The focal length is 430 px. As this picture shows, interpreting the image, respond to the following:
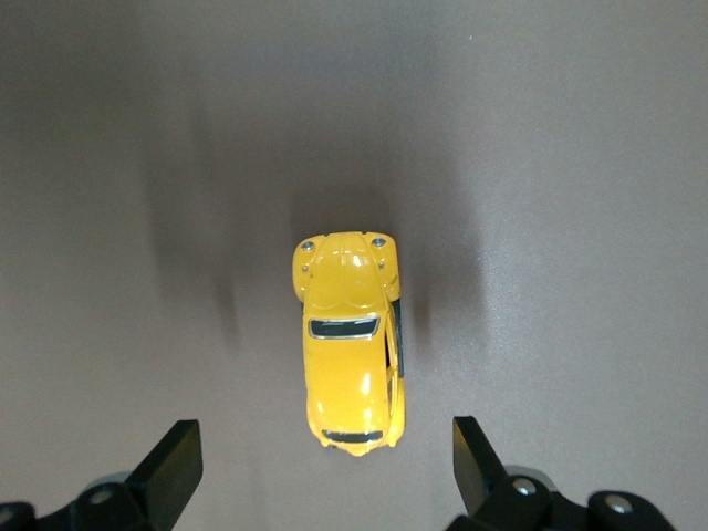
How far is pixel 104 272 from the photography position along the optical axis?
0.22 m

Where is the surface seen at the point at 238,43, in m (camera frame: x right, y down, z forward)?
(-0.054, -0.101, 0.193)

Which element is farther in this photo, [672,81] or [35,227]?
[35,227]

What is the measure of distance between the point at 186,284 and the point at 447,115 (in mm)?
148

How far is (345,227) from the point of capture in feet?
0.66

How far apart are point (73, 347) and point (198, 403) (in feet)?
0.24

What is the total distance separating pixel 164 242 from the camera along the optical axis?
0.692 ft

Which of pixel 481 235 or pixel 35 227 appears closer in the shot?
pixel 481 235

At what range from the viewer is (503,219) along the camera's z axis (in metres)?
0.19

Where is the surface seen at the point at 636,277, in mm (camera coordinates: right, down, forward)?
(124, 4, 188)

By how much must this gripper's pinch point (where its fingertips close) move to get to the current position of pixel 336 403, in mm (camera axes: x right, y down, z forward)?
(3, -5, 10)

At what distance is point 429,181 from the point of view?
0.633 feet

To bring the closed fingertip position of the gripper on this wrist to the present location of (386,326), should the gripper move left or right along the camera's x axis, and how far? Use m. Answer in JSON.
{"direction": "right", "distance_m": 0.023}

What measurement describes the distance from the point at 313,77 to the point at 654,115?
0.481ft

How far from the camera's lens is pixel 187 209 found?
8.15 inches

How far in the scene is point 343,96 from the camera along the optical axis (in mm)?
191

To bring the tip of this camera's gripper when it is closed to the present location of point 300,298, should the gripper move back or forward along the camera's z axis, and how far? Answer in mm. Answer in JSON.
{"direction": "forward", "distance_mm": 20}

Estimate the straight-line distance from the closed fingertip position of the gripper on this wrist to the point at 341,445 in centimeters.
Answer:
2.5

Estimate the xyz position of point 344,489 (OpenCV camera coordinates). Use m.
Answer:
(-0.006, 0.114, 0.218)

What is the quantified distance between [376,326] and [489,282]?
0.06m

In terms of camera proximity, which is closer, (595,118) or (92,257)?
(595,118)

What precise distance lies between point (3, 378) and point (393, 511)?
221 millimetres

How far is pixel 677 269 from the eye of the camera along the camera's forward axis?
185mm

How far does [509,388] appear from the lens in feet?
0.66

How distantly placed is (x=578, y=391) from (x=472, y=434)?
0.302 feet
